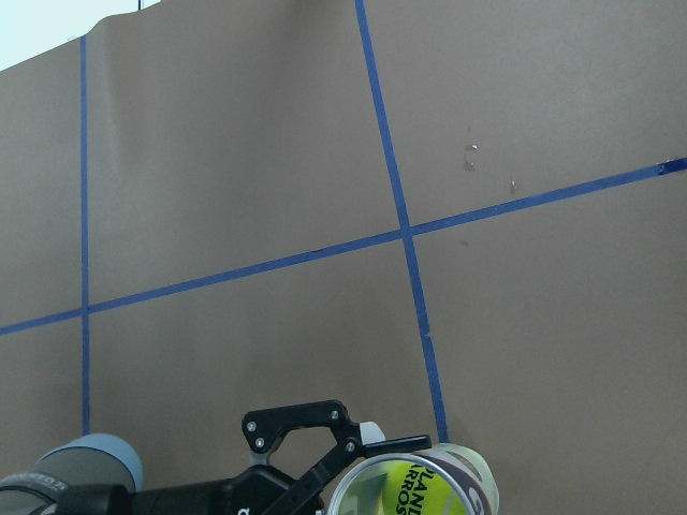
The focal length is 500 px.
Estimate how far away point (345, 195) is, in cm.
53.8
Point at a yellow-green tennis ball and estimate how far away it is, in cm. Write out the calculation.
Location: (415, 490)
Edges: (383, 487), (451, 487)
Size in pixels = 451 - 383 = 68 px
Actual size ≈ 4.5 cm
Distance from the camera = focal length * actual size / size in pixels = 500 * 4.5 / 68 = 33.1 cm
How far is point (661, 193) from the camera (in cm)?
45.0
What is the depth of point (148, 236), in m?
0.60
